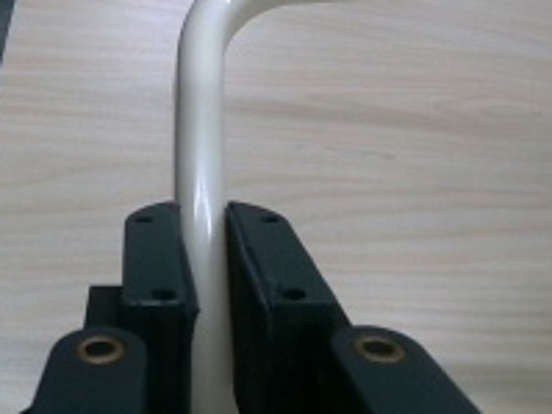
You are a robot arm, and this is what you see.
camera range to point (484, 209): 0.32 meters
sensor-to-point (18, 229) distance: 0.25 meters
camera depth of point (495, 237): 0.31 meters
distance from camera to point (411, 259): 0.29 meters
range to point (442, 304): 0.28 meters
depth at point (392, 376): 0.07 meters
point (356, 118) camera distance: 0.34 meters
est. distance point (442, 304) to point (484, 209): 0.06 meters
